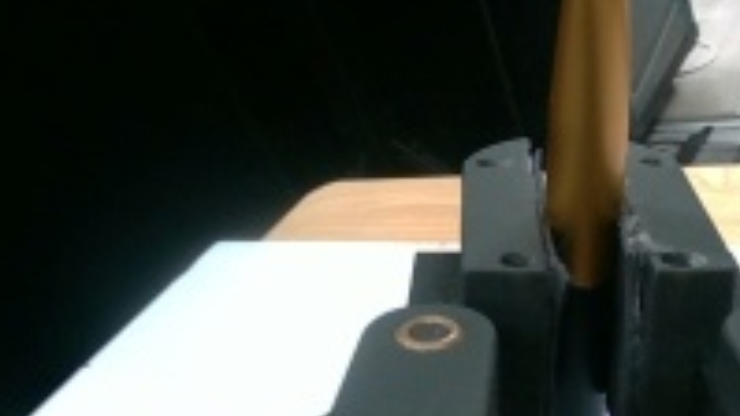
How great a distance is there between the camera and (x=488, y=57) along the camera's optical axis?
146.7 centimetres

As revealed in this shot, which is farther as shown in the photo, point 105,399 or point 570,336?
point 105,399

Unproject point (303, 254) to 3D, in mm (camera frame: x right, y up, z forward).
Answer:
(-40, -30, 532)

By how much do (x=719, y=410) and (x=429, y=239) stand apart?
439mm

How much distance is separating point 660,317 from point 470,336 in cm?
2.0

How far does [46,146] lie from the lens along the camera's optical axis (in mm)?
1225

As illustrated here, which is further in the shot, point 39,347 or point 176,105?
point 176,105

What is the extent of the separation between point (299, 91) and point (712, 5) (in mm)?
1492

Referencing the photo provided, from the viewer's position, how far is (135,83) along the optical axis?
1.33 m

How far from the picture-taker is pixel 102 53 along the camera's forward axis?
1288mm

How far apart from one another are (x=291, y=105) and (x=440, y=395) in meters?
1.49

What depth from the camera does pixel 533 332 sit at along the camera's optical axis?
0.08 metres

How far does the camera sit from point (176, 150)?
1.38m

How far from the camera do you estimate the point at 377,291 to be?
0.45m

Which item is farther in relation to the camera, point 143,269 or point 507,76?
point 507,76

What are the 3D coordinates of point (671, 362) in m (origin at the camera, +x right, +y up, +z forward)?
(0.031, -0.016, 0.079)

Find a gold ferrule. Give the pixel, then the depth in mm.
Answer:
[589, 57], 87 mm

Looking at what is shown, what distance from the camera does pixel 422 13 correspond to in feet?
4.80
